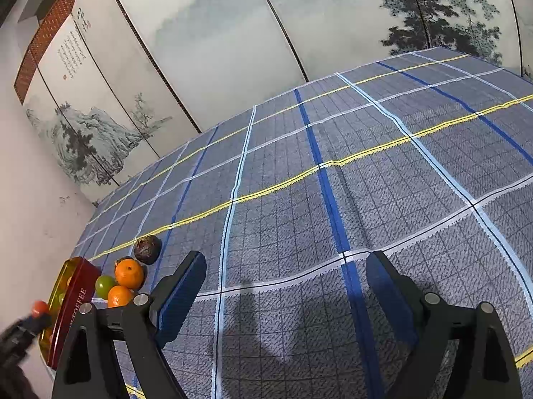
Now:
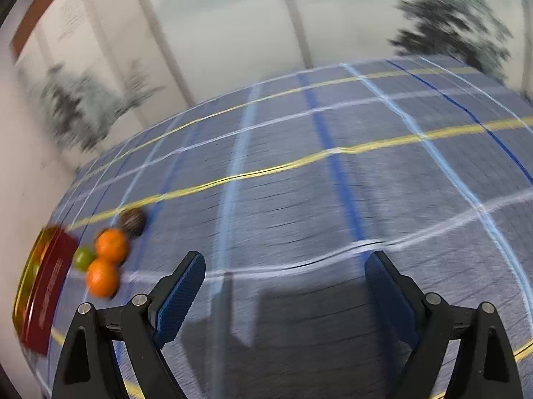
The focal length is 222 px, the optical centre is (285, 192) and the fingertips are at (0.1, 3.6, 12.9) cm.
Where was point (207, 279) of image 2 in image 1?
[212, 296]
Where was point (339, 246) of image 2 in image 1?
[327, 258]
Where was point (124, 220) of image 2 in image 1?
[140, 248]
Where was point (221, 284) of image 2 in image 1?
[224, 300]
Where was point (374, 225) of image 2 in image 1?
[362, 234]
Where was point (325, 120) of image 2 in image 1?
[316, 135]
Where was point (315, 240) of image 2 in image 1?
[306, 254]
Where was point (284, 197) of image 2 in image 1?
[279, 216]
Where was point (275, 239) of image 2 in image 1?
[270, 256]
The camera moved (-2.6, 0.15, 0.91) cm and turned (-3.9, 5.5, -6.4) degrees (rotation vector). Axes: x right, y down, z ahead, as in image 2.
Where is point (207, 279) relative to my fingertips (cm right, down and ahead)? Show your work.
Match in image 1: (212, 296)
Lens distortion: too large to triangulate
Depth by eye ≈ 15.4 cm
Right of the camera ≈ -6.0 cm
Down from the camera ≈ 6.7 cm
From the fingertips = (right, down, depth) − fingertips = (-6.0, 6.7, 15.4) − (0.1, 3.6, 12.9) = (-6.1, 3.1, 2.5) cm
If I closed now, would that point be between the fingertips? no
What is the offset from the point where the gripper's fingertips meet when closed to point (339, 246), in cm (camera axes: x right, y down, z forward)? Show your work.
Match in image 1: (327, 258)
Lens distortion: small
With the camera's turn undone = (327, 258) rotated by (3.9, -5.5, 6.4) degrees = (298, 244)
Shift in x = 298 − 339 = -41 px
Pixels from centre = 298 − 285 = 13 px
Depth = (focal length × move right − pixels from centre × move ahead) / shift = (222 × (-2.6) − 13 × 0.91) / (-41) = (-577.2 − 11.83) / (-41) = -589.03 / (-41) = 14.4 cm
Right of the camera = (x − centre x) × depth / focal length = (339 − 285) × 14.4 / 222 = 3.5 cm
Down from the camera = (y − centre y) × depth / focal length = (246 − 192) × 14.4 / 222 = 3.5 cm
From the fingertips = (right, down, depth) − fingertips = (3.5, 3.5, 14.4) − (0.1, 3.6, 12.9) = (3.4, -0.1, 1.5) cm
If I closed now, would that point be between the fingertips? maybe
